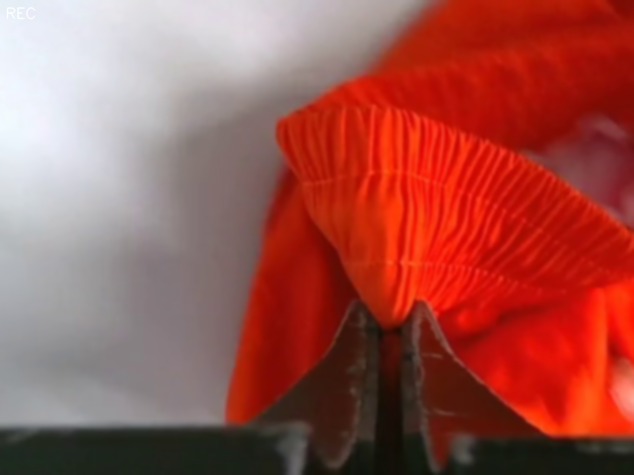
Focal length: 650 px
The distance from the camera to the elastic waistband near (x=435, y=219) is 136mm.
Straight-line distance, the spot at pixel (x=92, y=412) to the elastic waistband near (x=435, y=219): 93mm.
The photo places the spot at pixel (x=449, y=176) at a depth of 136mm.
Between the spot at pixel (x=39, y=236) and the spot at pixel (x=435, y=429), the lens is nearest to the spot at pixel (x=435, y=429).
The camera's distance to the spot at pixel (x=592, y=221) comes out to 143mm.
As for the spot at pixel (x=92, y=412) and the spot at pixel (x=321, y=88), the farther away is the spot at pixel (x=321, y=88).
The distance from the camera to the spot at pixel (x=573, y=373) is 167mm.
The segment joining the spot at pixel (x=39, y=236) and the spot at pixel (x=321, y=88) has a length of 88mm.
